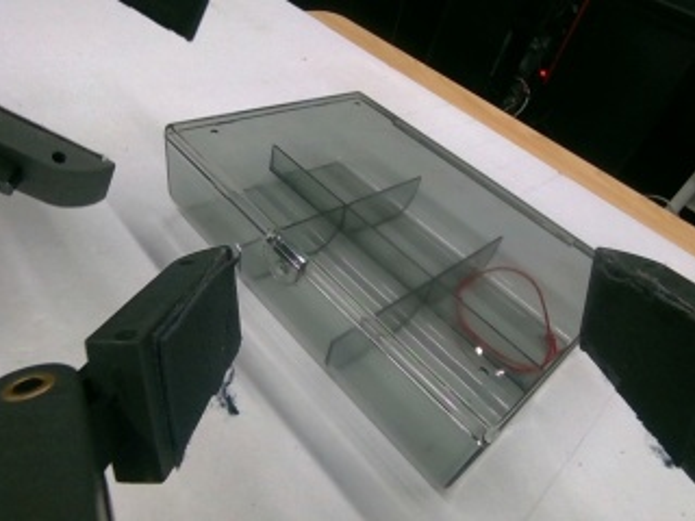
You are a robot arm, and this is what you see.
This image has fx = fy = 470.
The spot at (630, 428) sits 20 cm from the camera.
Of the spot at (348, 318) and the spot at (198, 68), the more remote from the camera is the spot at (198, 68).
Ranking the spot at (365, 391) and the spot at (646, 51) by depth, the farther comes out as the spot at (646, 51).
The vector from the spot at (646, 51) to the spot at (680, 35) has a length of 66 cm.
